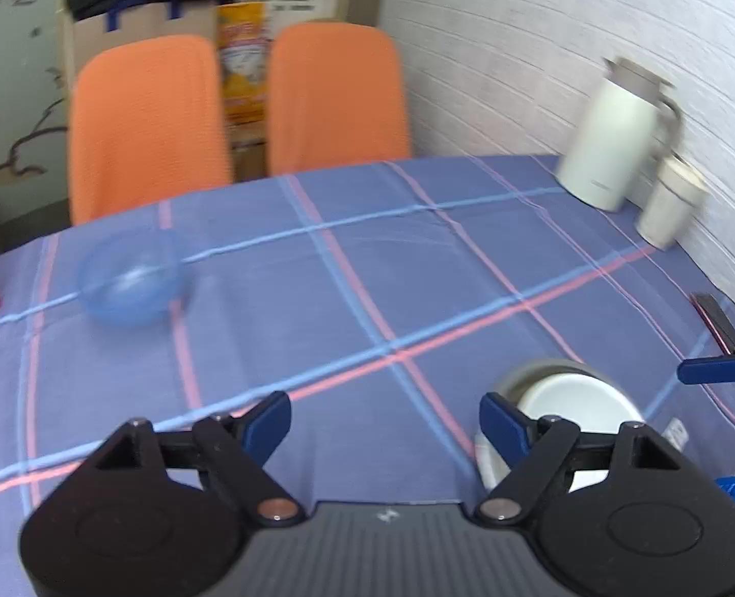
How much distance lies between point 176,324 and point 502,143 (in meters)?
0.809

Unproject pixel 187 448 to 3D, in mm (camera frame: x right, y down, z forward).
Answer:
(-47, 38, 84)

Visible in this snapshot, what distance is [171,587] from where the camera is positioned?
0.038 meters

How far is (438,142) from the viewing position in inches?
39.81

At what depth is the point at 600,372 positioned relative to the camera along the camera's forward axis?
289 mm

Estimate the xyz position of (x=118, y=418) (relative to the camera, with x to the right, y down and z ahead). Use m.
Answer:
(-0.172, 0.080, 0.209)

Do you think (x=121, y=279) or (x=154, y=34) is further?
(x=154, y=34)

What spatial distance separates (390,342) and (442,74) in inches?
36.21

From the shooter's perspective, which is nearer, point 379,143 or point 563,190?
point 563,190

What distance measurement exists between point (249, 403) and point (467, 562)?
215 mm

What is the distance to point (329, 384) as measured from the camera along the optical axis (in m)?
0.256

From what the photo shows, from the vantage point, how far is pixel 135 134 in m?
0.613

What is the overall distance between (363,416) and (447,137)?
3.040 feet

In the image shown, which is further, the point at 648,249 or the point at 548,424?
the point at 648,249

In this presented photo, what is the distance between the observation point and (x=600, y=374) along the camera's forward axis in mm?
288

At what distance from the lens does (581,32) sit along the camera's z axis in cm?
51.4

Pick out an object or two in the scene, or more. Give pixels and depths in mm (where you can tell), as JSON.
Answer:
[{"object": "lidded cup", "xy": [670, 207], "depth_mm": 425}, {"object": "clear blue bowl", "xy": [130, 283]}, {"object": "cream thermos jug", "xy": [614, 141], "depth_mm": 447}, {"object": "phone", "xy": [716, 319], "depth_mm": 361}]

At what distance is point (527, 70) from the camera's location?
668 mm
